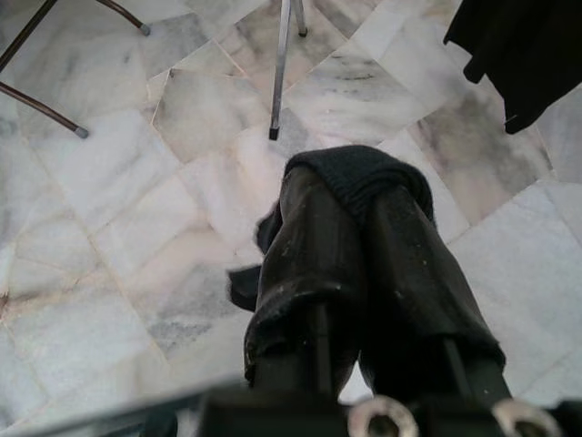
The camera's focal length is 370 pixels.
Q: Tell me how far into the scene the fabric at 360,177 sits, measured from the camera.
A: Approximately 7.3 cm.
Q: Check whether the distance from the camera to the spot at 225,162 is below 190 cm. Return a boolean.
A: true
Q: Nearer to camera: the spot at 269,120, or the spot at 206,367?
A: The spot at 206,367 is in front.
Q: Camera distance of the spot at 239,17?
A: I'd estimate 118.0 cm.
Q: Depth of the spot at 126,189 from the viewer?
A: It's 95.5 cm away.
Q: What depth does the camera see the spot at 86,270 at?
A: It's roughly 88.2 cm from the lens.
